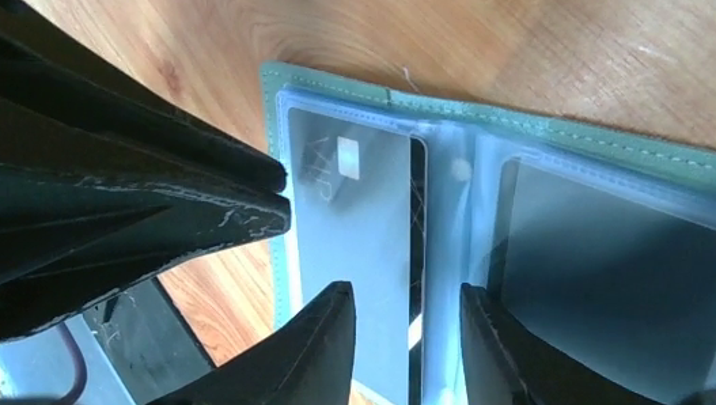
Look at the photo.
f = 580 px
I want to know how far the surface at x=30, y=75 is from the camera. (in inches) It's 4.9 inches away.
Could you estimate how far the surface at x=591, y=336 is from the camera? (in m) 0.126 meters or so.
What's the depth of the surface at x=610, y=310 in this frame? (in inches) 4.8 inches, roughly.
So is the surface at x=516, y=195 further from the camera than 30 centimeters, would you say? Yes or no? No.
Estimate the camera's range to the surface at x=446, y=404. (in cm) The surface at x=446, y=404 sits about 16.8 centimeters away.
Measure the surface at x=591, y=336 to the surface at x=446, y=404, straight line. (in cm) approx 5.7 centimeters
